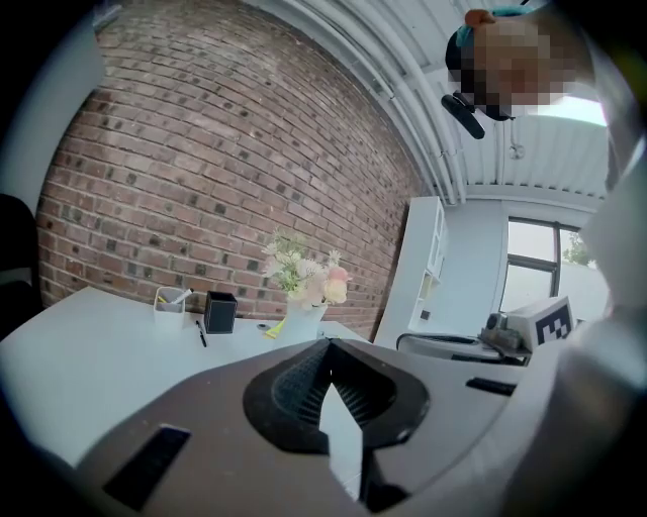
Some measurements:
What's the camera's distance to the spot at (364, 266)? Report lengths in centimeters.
104.2 cm
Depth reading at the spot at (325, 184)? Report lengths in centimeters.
74.4 cm
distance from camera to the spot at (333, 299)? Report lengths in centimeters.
22.1 cm
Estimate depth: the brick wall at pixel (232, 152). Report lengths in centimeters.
46.1 cm
